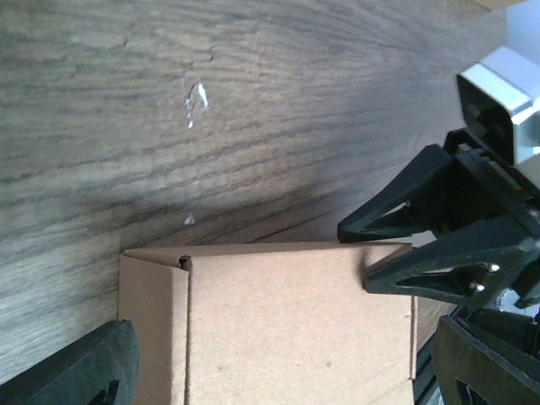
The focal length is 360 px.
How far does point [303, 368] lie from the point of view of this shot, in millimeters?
~161 millimeters
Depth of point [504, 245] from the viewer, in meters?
~0.168 meters
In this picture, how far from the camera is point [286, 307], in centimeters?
~15.4 centimeters
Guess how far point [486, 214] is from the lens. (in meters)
~0.194 meters
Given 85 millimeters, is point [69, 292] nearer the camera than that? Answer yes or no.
no
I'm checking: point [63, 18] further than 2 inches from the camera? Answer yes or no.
yes
